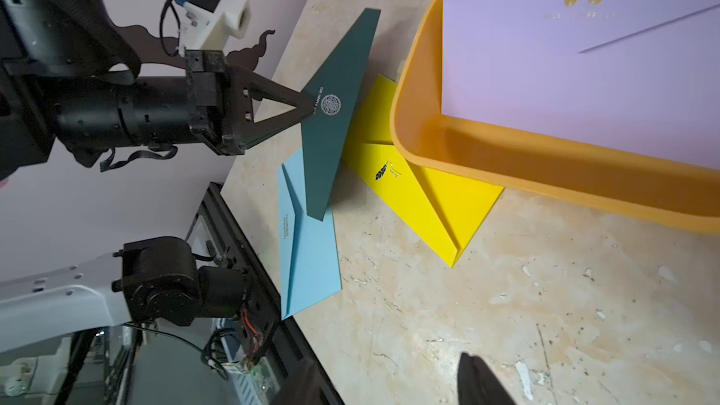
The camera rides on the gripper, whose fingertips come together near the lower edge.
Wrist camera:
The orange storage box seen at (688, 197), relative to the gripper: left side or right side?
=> Right
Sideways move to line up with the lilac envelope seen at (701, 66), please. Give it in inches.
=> Right 6.5 inches
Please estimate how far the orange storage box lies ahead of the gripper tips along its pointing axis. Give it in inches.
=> 4.0 inches
